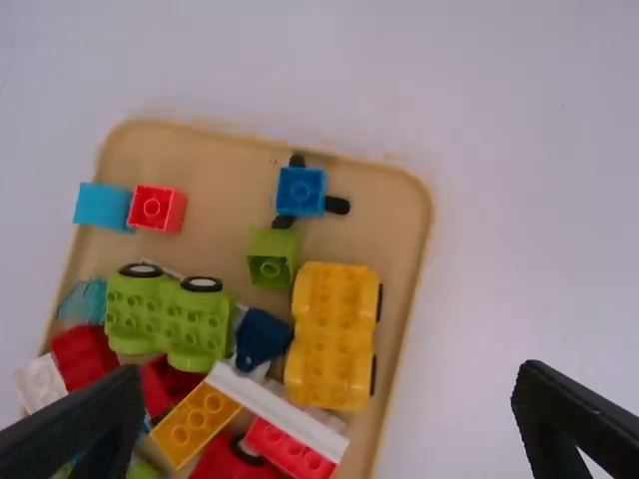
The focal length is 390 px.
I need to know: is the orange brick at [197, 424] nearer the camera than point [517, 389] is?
No
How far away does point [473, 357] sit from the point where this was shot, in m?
Approximately 0.267 m
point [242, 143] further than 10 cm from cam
Yes
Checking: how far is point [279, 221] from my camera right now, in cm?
Approximately 29.1 cm
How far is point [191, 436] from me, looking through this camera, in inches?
Approximately 10.4 in
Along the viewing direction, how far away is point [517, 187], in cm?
Approximately 27.7 cm
